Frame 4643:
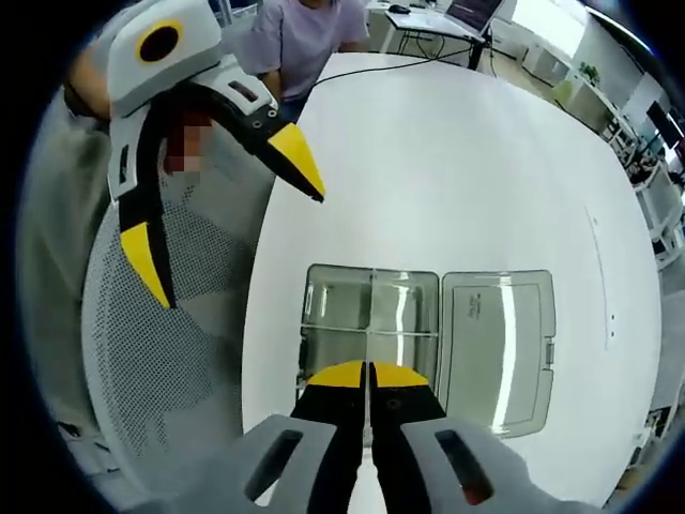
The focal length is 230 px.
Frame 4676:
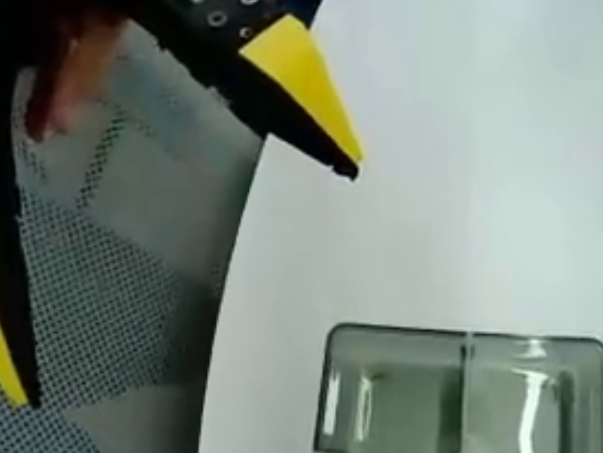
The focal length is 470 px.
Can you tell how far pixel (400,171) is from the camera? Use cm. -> 27.7cm.
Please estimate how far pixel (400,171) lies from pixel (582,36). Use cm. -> 20.1cm.
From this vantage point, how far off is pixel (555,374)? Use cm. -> 19.0cm.
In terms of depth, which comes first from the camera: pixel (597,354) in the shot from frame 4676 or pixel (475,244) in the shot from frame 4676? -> Pixel (597,354) in the shot from frame 4676.
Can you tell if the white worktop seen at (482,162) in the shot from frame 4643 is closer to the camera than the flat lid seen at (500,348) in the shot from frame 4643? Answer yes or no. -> No.
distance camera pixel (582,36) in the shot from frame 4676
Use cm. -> 30.6cm.
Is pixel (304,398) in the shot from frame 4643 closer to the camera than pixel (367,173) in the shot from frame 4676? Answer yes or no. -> Yes.
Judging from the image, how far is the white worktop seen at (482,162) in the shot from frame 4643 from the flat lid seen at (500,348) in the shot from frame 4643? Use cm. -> 27.7cm.
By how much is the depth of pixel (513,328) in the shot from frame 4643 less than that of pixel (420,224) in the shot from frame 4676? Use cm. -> 8.4cm.
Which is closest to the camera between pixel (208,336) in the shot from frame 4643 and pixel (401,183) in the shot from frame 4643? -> Pixel (208,336) in the shot from frame 4643.
